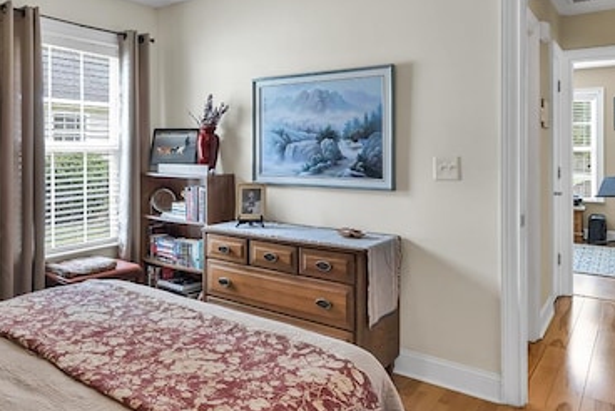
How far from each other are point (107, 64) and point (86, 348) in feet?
9.23

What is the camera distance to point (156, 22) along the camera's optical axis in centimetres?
412

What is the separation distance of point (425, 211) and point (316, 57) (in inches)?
49.0

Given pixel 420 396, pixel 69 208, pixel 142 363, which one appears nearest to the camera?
pixel 142 363

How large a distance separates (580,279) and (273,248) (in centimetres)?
391

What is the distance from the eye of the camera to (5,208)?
117 inches

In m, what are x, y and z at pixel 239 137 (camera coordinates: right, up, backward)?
(-0.53, 0.52, -3.79)

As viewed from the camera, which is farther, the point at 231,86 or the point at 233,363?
the point at 231,86

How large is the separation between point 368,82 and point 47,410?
2539 mm

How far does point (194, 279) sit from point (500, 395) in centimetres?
222

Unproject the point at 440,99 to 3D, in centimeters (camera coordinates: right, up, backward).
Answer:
(76, 63, -301)

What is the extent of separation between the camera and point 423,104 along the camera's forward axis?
3.06m

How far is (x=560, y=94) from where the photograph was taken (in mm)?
4619

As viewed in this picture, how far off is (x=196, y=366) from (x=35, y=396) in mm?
442

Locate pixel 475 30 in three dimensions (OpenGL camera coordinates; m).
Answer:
(0.92, 0.98, -2.87)

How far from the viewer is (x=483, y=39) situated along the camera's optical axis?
9.35ft

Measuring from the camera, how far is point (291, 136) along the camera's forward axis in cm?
350

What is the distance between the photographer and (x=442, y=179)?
3.04 m

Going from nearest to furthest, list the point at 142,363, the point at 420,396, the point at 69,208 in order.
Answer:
1. the point at 142,363
2. the point at 420,396
3. the point at 69,208

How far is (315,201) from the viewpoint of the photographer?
350 centimetres

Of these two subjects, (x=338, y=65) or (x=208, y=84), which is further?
(x=208, y=84)

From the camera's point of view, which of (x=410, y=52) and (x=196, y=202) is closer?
(x=410, y=52)

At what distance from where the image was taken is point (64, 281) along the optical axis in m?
3.23
